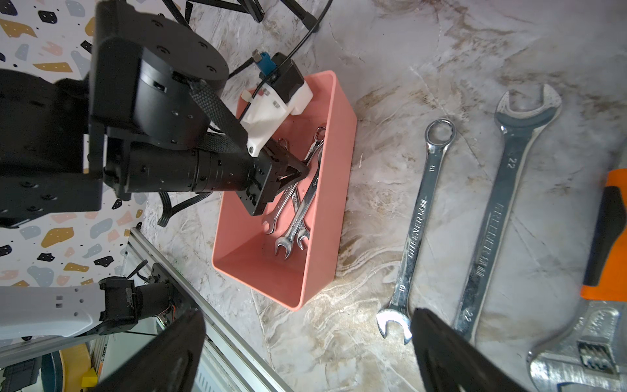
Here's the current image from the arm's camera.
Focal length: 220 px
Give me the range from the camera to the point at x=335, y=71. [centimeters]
32.3 centimeters

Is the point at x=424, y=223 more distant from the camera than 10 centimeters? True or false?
true

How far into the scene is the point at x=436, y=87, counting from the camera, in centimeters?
24.5 centimeters

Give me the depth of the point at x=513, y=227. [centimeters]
19.7 centimeters

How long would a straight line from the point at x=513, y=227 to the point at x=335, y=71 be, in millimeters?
275 millimeters

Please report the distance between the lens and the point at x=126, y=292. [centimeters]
42.4 centimeters

